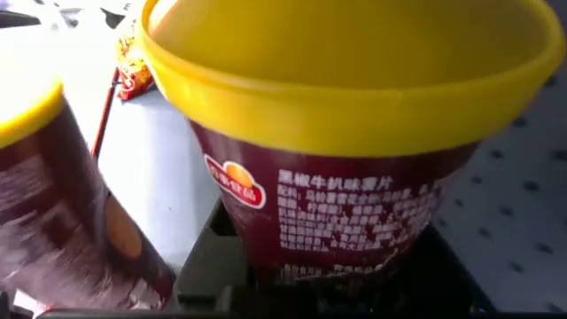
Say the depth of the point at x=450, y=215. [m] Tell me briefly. Measured from the camera, the point at x=450, y=215 is 0.194 m away.
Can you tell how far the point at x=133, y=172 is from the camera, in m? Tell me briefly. From the lens, the point at x=133, y=172 is about 0.337 m away.
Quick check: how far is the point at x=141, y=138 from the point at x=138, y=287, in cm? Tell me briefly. The 3D distance between the point at x=141, y=138 and the point at x=138, y=287 comes to 23.0 cm.
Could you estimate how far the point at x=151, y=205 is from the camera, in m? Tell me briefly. The point at x=151, y=205 sits 0.307 m from the camera.
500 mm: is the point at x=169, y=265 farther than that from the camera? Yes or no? No
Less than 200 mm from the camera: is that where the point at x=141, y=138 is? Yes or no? No
